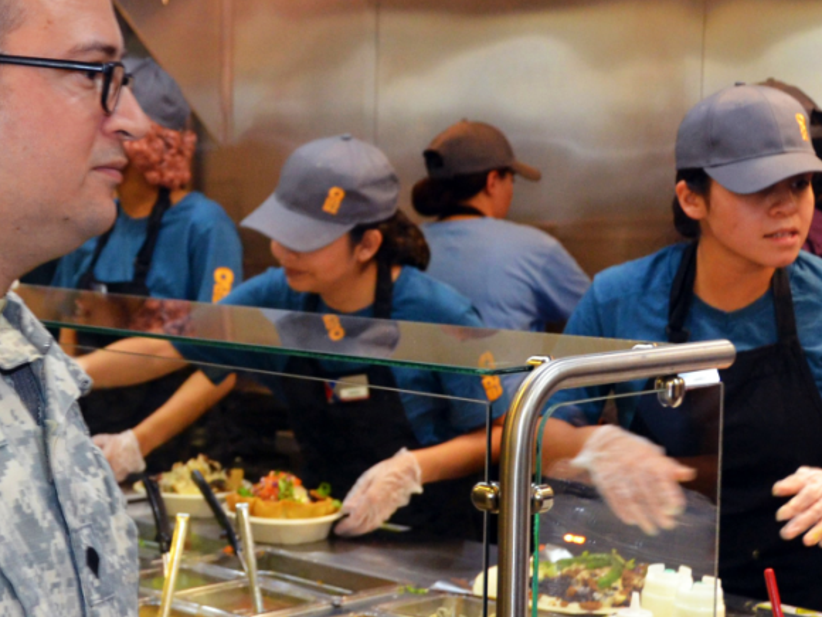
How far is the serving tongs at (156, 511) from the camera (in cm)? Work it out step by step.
Endpoints: (146, 473), (167, 551)
True size ≈ 13.1 cm
Size in pixels = √((167 − 146)² + (551 − 473)²) = 81 px
Focal length ≈ 1540 px
Depth = focal length × true size ÷ size in pixels = 1540 × 13.1 ÷ 81 = 249.1 cm
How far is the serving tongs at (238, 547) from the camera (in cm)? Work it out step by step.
Endpoints: (195, 469), (263, 610)
True size ≈ 24.3 cm
Size in pixels = √((263 − 195)² + (610 − 469)²) = 157 px
Depth = focal length × true size ÷ size in pixels = 1540 × 24.3 ÷ 157 = 238.4 cm
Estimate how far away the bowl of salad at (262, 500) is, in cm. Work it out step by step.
Endpoints: (159, 481), (339, 516)
True size ≈ 28.2 cm
Size in pixels = √((339 − 159)² + (516 − 481)²) = 183 px
Depth = focal length × true size ÷ size in pixels = 1540 × 28.2 ÷ 183 = 237.3 cm
